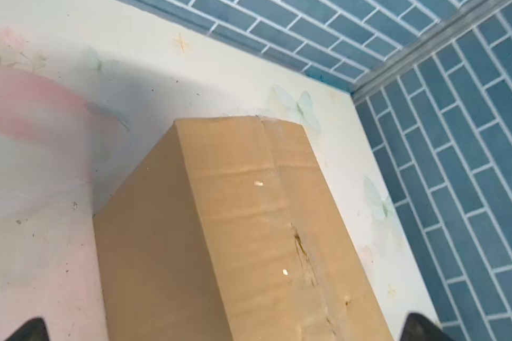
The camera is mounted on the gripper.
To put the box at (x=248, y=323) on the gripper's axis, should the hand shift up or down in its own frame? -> down
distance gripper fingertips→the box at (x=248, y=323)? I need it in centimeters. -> 10.5 centimeters
